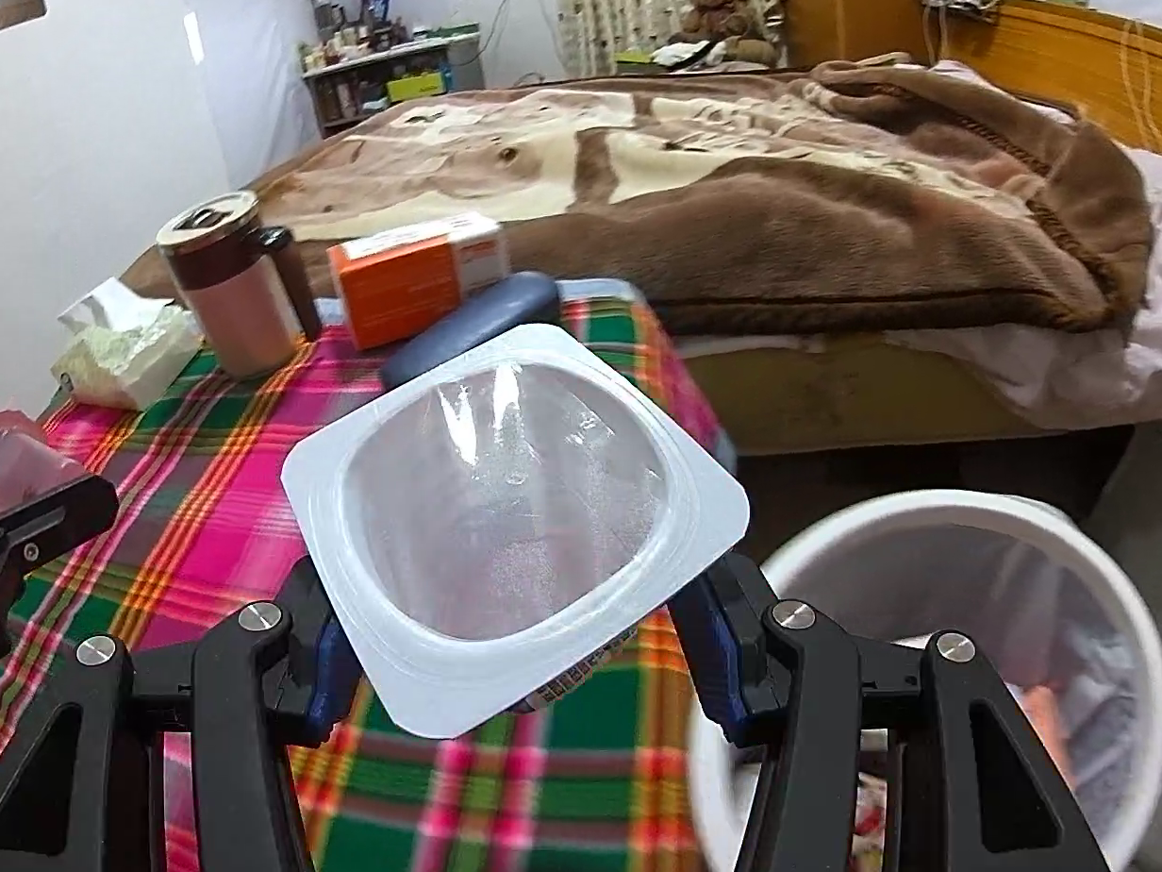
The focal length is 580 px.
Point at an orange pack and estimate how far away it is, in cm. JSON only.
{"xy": [398, 281], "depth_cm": 41.0}
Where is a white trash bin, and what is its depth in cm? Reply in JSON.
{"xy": [917, 541], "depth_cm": 23.0}
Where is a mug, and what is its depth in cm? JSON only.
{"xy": [240, 276], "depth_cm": 38.7}
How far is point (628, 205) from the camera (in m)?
0.718
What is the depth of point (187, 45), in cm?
155.6
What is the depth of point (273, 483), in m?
0.326
